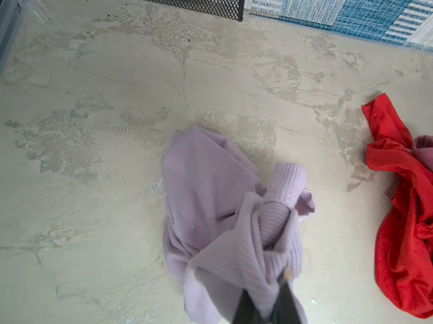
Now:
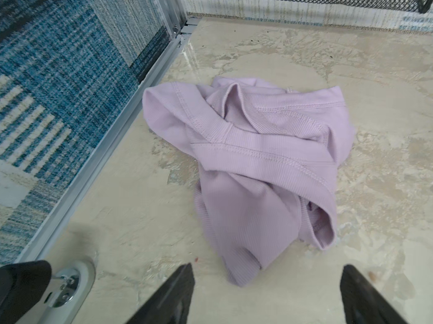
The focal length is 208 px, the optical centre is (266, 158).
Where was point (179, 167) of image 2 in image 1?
[50, 157]
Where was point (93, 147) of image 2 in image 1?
out of view
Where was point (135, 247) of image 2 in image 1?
[23, 225]
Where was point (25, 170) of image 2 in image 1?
out of view
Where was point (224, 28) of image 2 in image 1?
out of view
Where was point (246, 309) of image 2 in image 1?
[122, 243]
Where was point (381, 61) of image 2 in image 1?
[230, 45]
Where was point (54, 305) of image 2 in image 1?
out of view
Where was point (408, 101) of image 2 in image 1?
[244, 84]
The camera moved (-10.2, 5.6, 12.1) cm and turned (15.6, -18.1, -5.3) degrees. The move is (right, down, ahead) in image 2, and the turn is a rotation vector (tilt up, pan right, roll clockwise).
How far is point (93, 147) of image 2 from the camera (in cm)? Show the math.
Match in image 1: out of view, so can't triangulate
Depth ~ 32.3 cm
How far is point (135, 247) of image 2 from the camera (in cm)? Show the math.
Match in image 1: (23, 225)
Lens distortion: small, but non-square pixels can throw off triangulation
Depth ~ 20.5 cm
